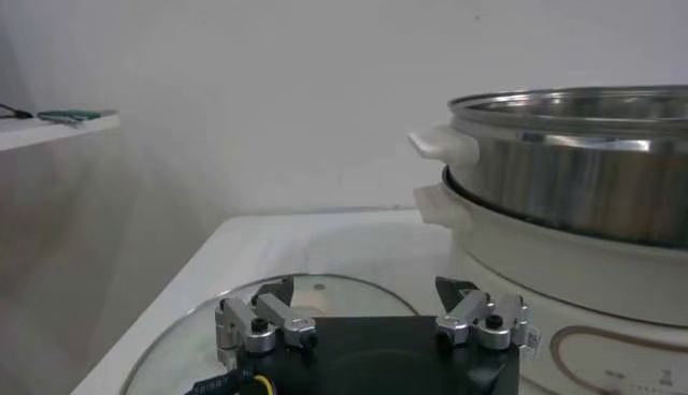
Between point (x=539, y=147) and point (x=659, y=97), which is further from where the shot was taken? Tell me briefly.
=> Point (x=659, y=97) is the farther one.
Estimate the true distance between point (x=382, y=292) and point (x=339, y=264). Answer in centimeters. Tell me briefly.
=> My estimate is 9.5 cm.
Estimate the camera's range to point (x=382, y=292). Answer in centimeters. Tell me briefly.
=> Looks like 42.4 cm.
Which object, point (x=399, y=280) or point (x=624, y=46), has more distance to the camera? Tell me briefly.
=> Point (x=624, y=46) is deeper.
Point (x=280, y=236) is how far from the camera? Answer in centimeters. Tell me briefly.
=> I'd say 59.2 cm.
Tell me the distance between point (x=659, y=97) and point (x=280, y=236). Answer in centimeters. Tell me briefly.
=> It comes to 53.1 cm.
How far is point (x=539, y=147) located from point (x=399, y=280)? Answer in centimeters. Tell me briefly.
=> Around 27.1 cm, point to point.
